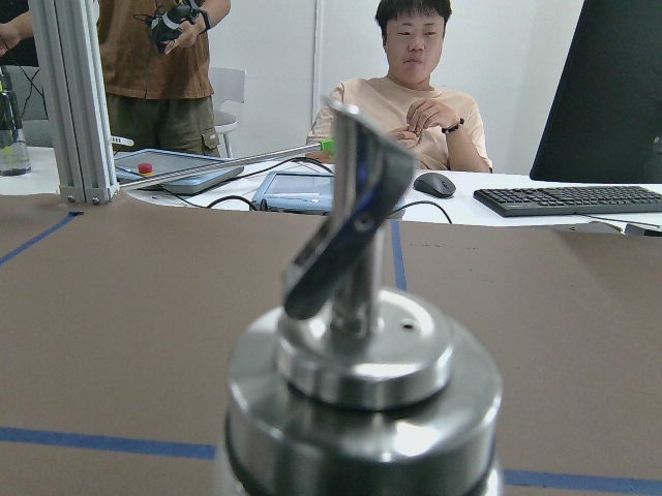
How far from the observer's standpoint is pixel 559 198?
3.411 feet

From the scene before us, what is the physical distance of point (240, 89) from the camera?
2142mm

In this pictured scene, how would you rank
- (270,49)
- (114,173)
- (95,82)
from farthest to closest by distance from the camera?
(270,49) → (114,173) → (95,82)

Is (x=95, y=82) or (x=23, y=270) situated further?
(x=95, y=82)

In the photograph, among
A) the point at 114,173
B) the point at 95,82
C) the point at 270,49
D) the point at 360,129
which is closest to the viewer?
the point at 360,129

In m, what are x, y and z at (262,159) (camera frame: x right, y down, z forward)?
(-0.154, -0.191, 1.052)

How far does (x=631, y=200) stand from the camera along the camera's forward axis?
1045 mm

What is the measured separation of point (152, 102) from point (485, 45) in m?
1.597

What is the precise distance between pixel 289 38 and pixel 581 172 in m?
1.926

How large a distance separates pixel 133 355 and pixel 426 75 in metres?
1.279

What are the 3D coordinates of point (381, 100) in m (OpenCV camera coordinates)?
(0.145, -0.432, 1.416)

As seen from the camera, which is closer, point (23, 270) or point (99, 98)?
point (23, 270)

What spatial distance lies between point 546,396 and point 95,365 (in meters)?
0.316

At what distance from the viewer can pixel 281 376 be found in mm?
91

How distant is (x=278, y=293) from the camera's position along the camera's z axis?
0.443 m

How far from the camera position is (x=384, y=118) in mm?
1394

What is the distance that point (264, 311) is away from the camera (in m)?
0.414

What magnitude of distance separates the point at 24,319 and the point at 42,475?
0.175m

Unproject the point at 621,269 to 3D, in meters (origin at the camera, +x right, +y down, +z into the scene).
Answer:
(0.320, 0.025, 0.528)

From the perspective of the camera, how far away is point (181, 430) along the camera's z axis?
11.31 inches

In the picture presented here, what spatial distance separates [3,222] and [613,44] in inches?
31.48

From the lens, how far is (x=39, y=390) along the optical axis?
0.312 metres
